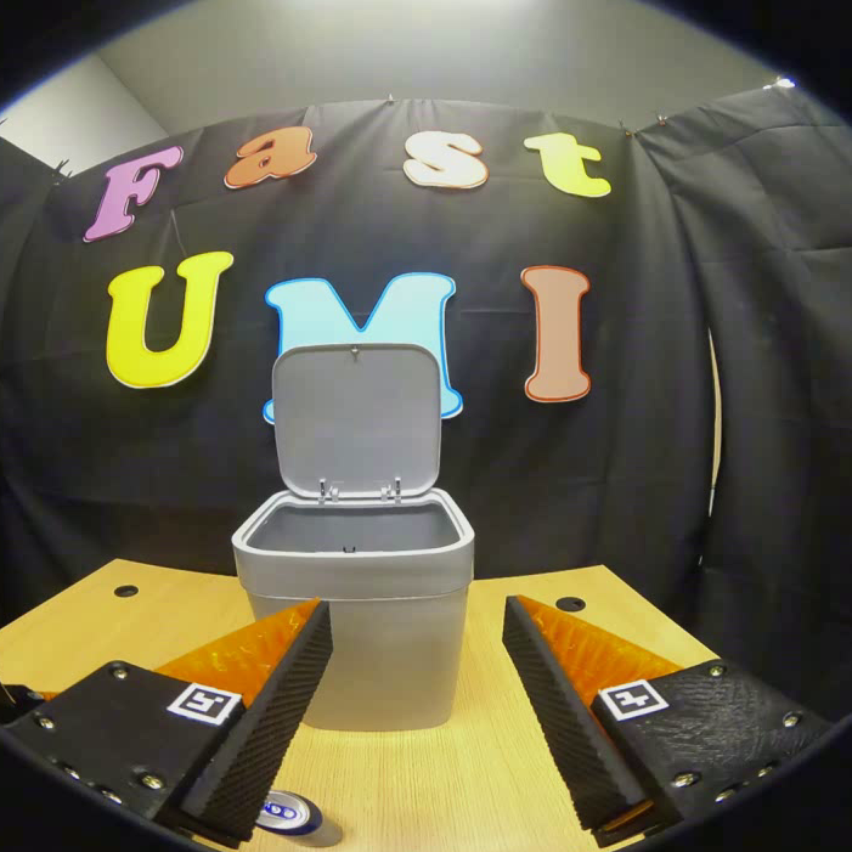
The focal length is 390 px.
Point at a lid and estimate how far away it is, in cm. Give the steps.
Position in the image: (355, 389)
Endpoints: (275, 420), (440, 420)
Size in the image = 440 - 275 = 165 px
Real size ≈ 19.1 cm
Distance from the camera = focal length * real size / size in the image = 390 * 19.1 / 165 = 45.1 cm
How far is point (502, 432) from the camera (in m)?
0.696
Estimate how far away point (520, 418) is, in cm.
69.7
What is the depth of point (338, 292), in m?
0.627
